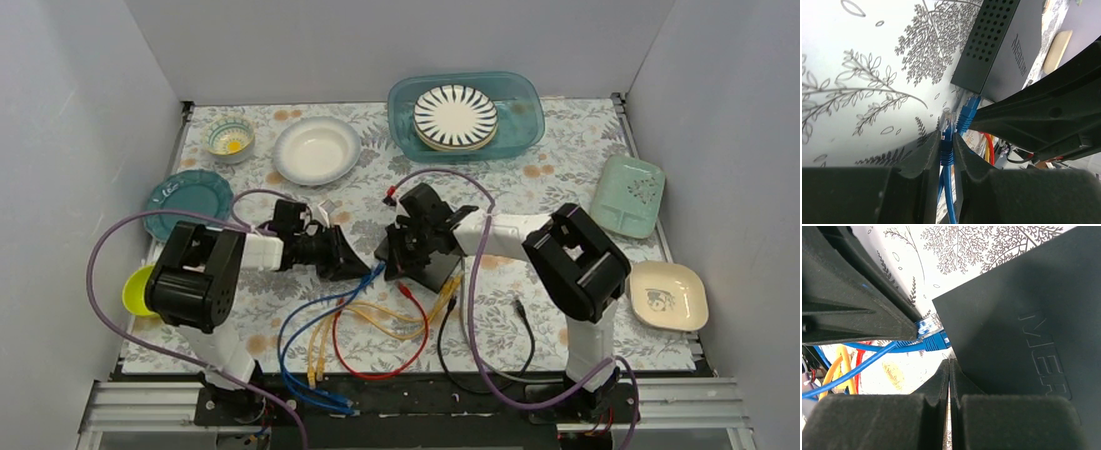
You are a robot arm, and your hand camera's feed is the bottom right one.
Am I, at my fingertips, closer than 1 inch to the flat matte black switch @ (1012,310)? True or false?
False
